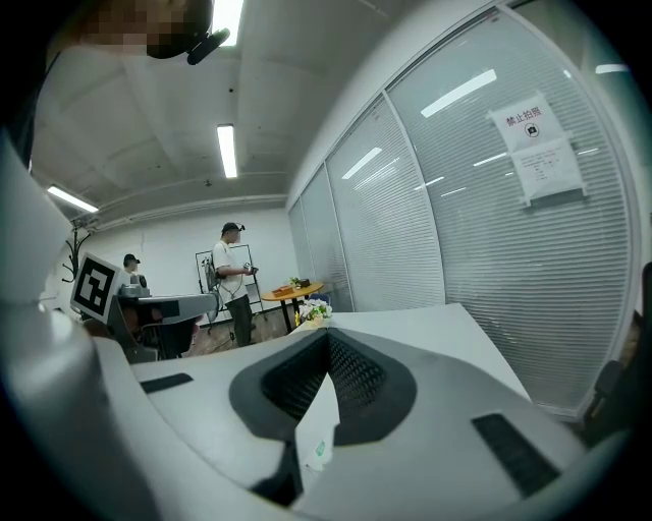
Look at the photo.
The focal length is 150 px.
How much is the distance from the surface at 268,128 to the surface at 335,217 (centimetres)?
About 240 centimetres
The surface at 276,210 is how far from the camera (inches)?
About 163 inches
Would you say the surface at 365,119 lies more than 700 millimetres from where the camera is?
Yep
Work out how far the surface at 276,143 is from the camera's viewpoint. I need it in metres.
About 2.86 metres
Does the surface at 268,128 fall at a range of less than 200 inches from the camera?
Yep
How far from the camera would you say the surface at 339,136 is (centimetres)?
About 145 centimetres
